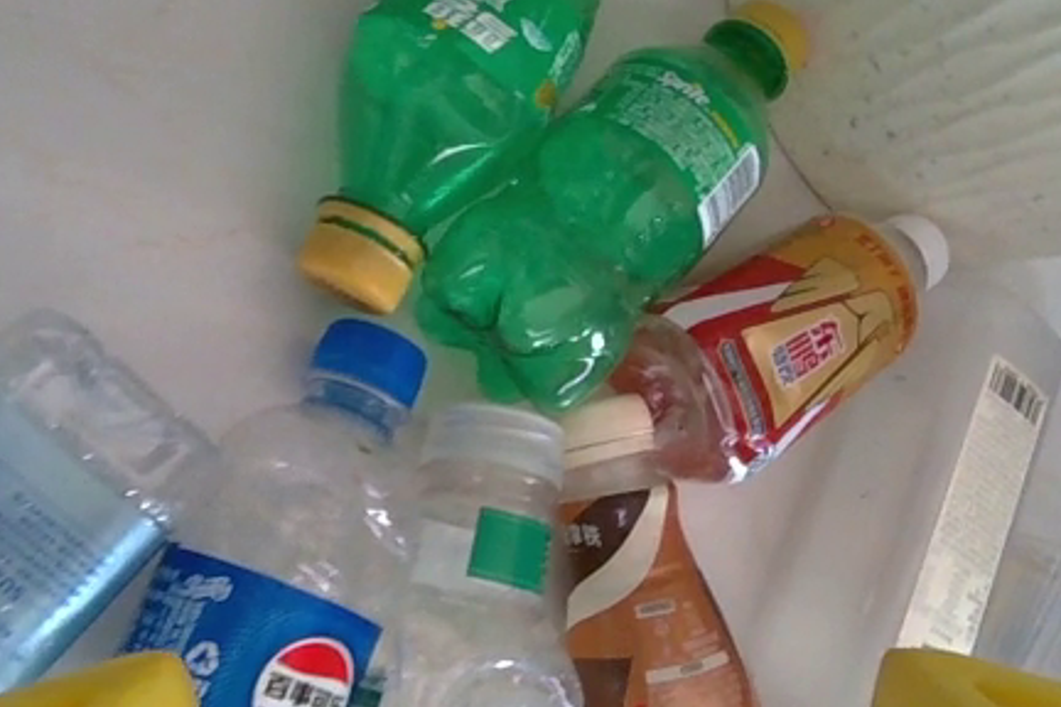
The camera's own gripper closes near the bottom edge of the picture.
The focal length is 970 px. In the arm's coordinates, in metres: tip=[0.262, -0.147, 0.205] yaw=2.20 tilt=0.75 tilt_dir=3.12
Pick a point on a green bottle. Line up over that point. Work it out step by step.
Green bottle: pixel (470, 38)
Spot straight below the gripper: (226, 574)
Offset right in the image ≈ 0.057 m
Offset up in the image ≈ 0.133 m
Image right, in the arm's axes = (cos(yaw), sin(yaw)) = (cos(2.20), sin(2.20)) = (-0.589, 0.808)
Image up, in the arm's axes = (-sin(yaw), cos(yaw)) = (-0.808, -0.589)
Move = offset right × image right + offset up × image up = 0.057 × (-0.589, 0.808) + 0.133 × (-0.808, -0.589) = (-0.141, -0.032) m
Target = tip + move = (0.262, -0.147) + (-0.141, -0.032) = (0.121, -0.179) m
Length of the move = √((-0.141)² + (-0.032)²) = 0.145 m
Lined up before the move (within 0.02 m)? 0.145 ≥ 0.02, so no
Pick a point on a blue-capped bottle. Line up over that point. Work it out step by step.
Blue-capped bottle: pixel (273, 595)
Spot straight below the gripper: (226, 574)
Offset right in the image ≈ 0.010 m
Offset up in the image ≈ -0.005 m
Image right, in the arm's axes = (cos(yaw), sin(yaw)) = (cos(2.20), sin(2.20)) = (-0.589, 0.808)
Image up, in the arm's axes = (-sin(yaw), cos(yaw)) = (-0.808, -0.589)
Move = offset right × image right + offset up × image up = 0.010 × (-0.589, 0.808) + (-0.005) × (-0.808, -0.589) = (-0.002, 0.011) m
Target = tip + move = (0.262, -0.147) + (-0.002, 0.011) = (0.260, -0.136) m
Length of the move = √((-0.002)² + 0.011²) = 0.011 m
Lined up before the move (within 0.02 m)? 0.011 < 0.02, so yes
